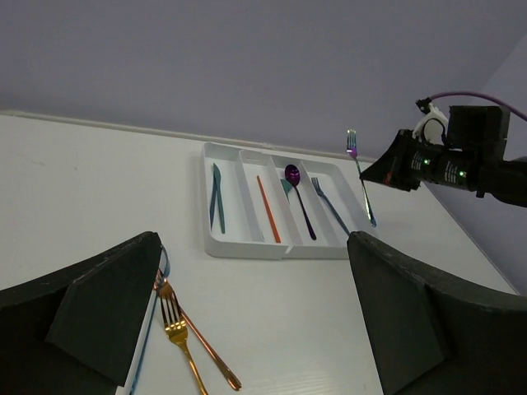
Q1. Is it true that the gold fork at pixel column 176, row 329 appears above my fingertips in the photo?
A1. no

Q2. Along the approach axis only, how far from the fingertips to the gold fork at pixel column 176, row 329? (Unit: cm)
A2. 5.4

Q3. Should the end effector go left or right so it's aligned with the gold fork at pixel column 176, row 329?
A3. left

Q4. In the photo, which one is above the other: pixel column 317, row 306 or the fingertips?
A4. the fingertips

